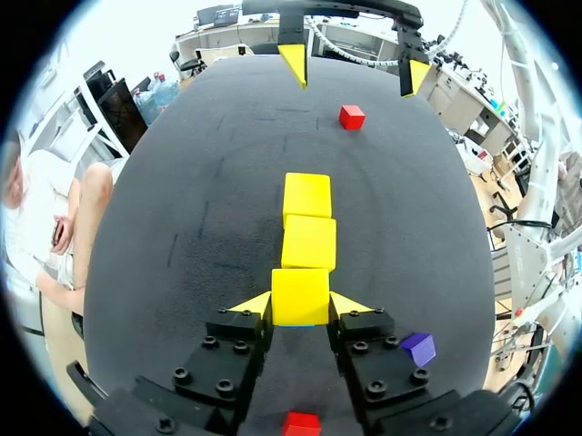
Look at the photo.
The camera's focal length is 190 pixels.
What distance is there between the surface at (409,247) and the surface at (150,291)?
31.8 centimetres
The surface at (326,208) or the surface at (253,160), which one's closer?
the surface at (326,208)
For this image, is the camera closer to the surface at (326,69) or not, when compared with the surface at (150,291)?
nope
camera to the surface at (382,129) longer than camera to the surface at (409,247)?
yep
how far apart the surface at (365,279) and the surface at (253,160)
20.3 centimetres
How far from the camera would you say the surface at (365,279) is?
19.0 centimetres
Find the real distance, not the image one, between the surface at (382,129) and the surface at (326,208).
27.3 centimetres
